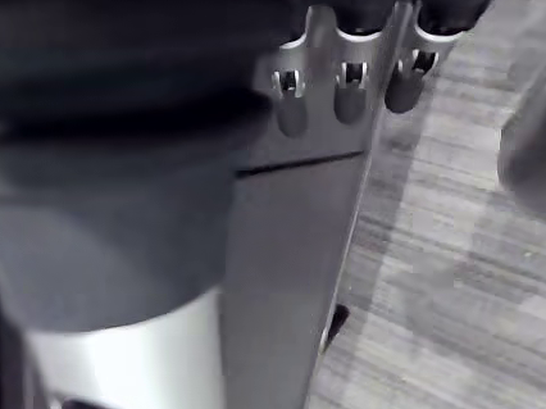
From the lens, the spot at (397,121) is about 0.630 metres away.
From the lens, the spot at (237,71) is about 0.061 metres away.
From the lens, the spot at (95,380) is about 0.068 metres away.
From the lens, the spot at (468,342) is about 0.624 metres away.
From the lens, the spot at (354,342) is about 0.723 metres away.
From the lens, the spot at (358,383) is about 0.727 metres away.
